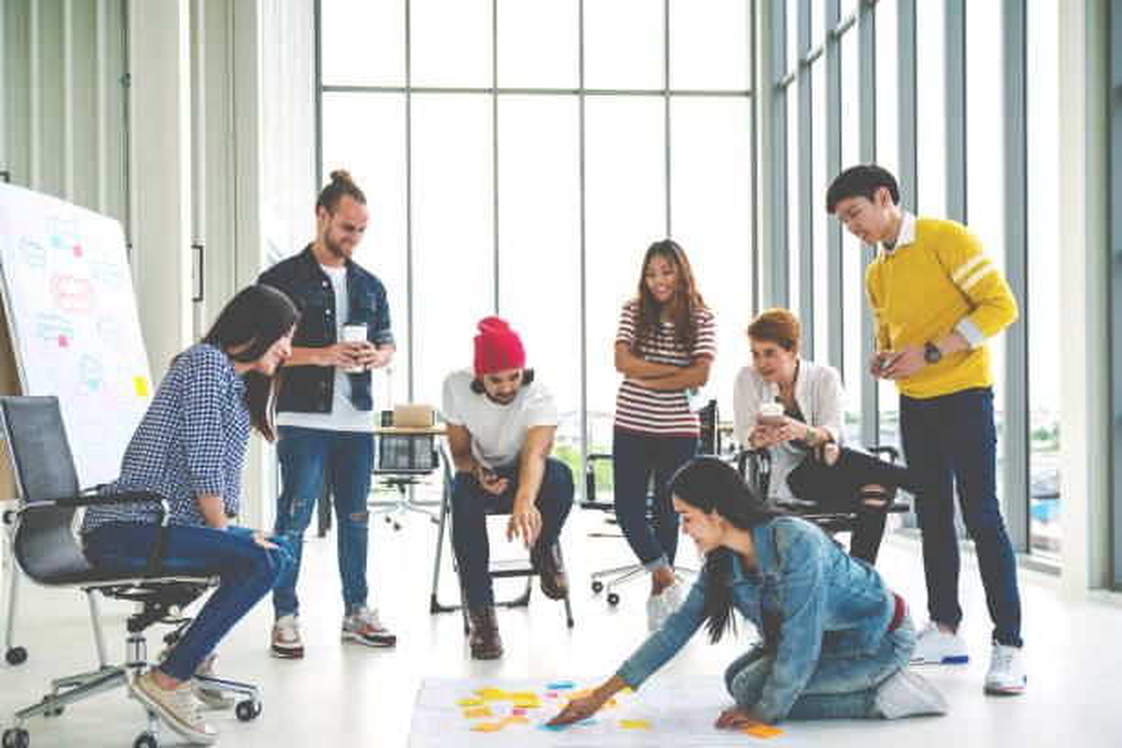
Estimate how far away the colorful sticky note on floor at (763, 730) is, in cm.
229.7
